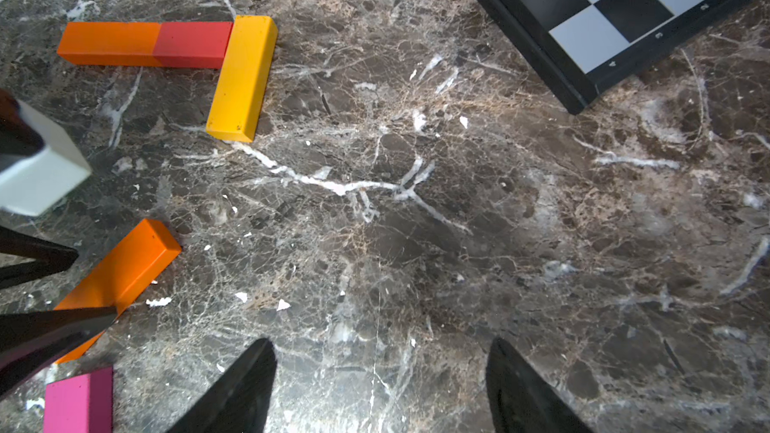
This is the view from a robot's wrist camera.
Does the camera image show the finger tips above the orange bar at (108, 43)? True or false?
False.

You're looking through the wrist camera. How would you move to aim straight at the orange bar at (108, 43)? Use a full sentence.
Lining the jaws up with the orange bar at (108, 43) requires a translation of 21.7 centimeters left and 8.1 centimeters up.

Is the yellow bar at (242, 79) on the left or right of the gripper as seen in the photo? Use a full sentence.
Relative to the end effector, the yellow bar at (242, 79) falls on the left.

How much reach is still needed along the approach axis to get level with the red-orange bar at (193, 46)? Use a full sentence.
Depth-wise, along the approach, the red-orange bar at (193, 46) lies in front of the fingers by 17.8 centimeters.

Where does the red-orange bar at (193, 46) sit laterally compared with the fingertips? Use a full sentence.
The side offset from the fingertips to the red-orange bar at (193, 46) works out to 14.3 centimeters left.

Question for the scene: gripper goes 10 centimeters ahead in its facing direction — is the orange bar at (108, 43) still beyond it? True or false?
True.

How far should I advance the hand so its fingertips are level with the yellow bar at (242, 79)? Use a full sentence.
Projected onto the approach axis, the distance from the fingertips to the yellow bar at (242, 79) comes to 15.5 centimeters.

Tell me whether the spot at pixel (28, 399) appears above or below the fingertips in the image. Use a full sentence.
In the image, the spot at pixel (28, 399) is below the fingertips.

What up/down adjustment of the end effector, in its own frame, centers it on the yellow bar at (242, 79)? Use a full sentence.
In the gripper frame, the vertical correction needed to align with the yellow bar at (242, 79) is 6.0 centimeters up.

